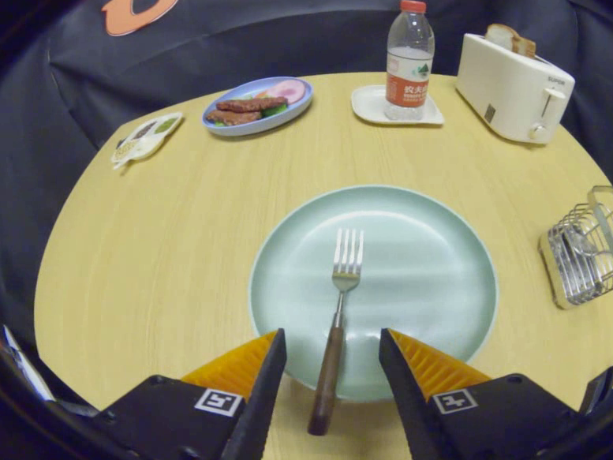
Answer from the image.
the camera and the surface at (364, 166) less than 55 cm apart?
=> yes
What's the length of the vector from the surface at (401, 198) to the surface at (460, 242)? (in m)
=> 0.073
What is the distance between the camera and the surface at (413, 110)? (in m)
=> 0.301
